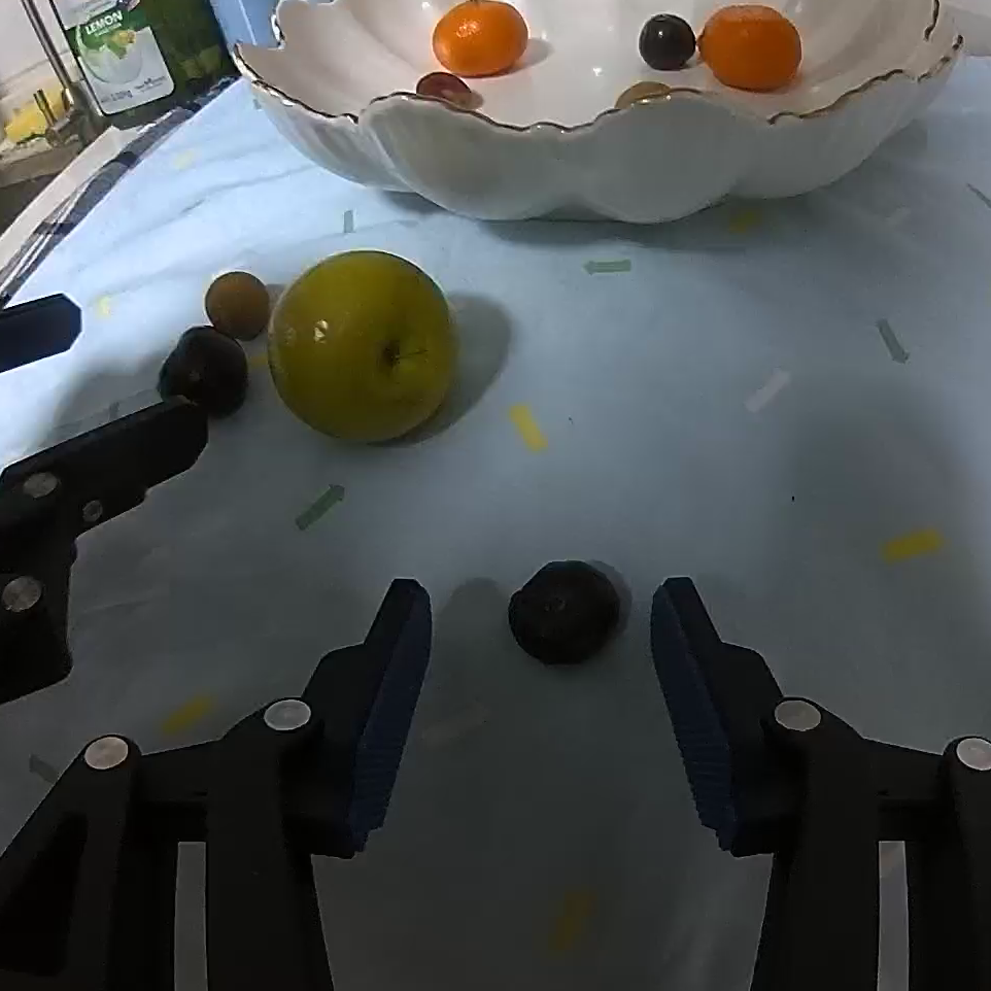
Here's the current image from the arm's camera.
Prompt: If this photo were mirrored left-to-right, would the apple then appear to the right of the orange at (751, 45)?
(A) no
(B) yes
Response: B

Prompt: Claim one: the small dark round fruit at (562, 617) is bigger than the apple. Claim two: the apple is bigger than the small dark round fruit at (562, 617). Which claim is true, claim two or claim one?
(A) claim one
(B) claim two
Response: B

Prompt: If a fog effect that thickens with distance were added to this image, which of the apple or the orange at (751, 45) would stay more clearly visible?
(A) the orange
(B) the apple
Response: B

Prompt: If the small dark round fruit at (562, 617) were pushed sideways until it fit snugly against the orange at (751, 45), which way would it travel in the photo, left or right?
(A) right
(B) left
Response: A

Prompt: Were both items moved onto the same ray from the camera without changing their distances, which would be the occluded one, the orange at (751, 45) or the apple?
(A) the orange
(B) the apple
Response: A

Prompt: If the apple and the small dark round fruit at (562, 617) were each packed in a box cut exactly to size, which box would the apple go into, the bigger box or the smaller box?
(A) the smaller box
(B) the bigger box
Response: B

